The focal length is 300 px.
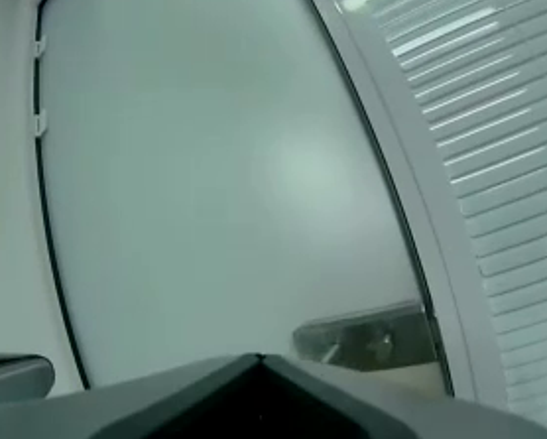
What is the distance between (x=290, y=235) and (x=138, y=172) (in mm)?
336

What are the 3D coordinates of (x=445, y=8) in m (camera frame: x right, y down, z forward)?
(0.200, -0.241, 0.273)

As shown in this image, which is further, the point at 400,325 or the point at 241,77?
the point at 241,77

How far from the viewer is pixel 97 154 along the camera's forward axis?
0.611m

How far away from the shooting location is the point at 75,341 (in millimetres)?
690

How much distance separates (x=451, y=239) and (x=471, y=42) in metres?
0.218

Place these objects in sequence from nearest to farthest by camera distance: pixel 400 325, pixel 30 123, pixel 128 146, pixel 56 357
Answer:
pixel 400 325 → pixel 128 146 → pixel 56 357 → pixel 30 123

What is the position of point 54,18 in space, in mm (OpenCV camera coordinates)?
(-789, -728, 794)

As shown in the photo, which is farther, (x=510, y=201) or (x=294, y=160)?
(x=294, y=160)

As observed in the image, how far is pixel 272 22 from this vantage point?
39.1 centimetres

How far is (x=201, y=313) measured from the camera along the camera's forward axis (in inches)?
18.58

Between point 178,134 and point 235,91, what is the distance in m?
0.130

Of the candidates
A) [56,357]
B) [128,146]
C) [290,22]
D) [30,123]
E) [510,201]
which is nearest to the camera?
[510,201]

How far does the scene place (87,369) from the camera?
675 millimetres

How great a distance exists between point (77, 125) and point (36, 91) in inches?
15.33

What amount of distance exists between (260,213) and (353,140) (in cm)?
15.8

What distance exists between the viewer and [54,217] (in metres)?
0.735

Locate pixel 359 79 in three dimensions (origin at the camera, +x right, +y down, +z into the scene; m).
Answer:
(0.098, -0.158, 0.313)

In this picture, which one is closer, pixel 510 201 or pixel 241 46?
pixel 510 201

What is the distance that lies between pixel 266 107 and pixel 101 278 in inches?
20.94

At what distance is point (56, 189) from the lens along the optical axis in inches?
28.61

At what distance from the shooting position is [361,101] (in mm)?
324

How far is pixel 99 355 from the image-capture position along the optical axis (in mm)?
643
